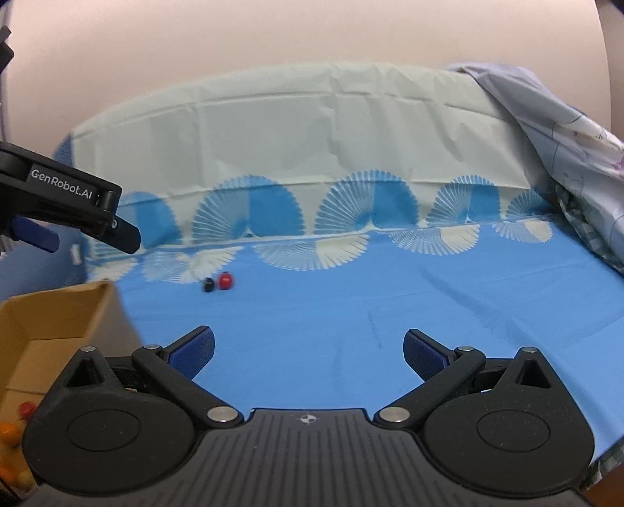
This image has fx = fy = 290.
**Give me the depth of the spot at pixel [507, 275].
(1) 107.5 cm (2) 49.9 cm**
2

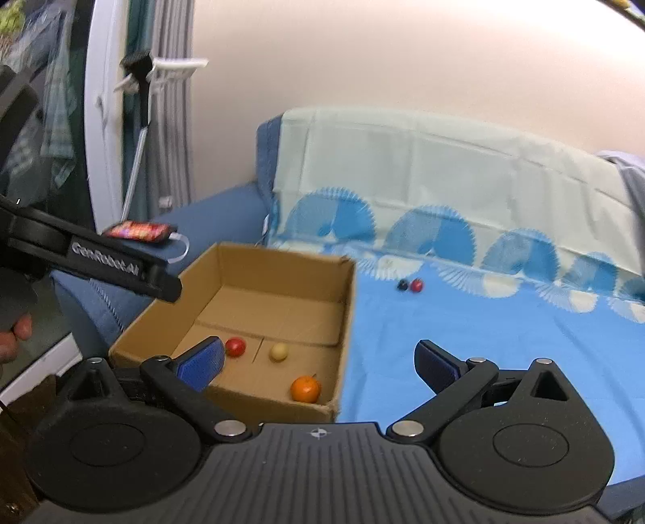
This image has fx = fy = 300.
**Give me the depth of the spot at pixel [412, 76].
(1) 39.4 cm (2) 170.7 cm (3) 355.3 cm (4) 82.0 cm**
4

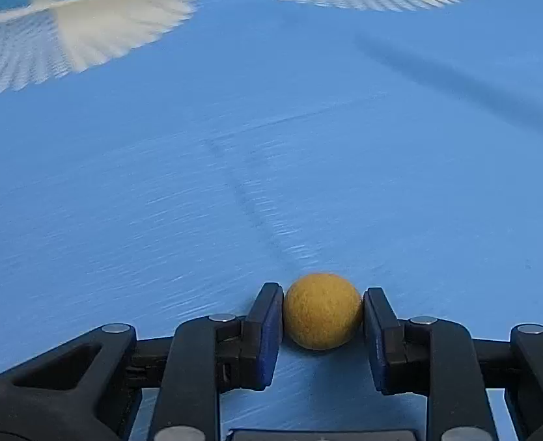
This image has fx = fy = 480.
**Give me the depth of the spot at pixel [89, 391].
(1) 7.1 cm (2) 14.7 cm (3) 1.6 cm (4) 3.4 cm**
1

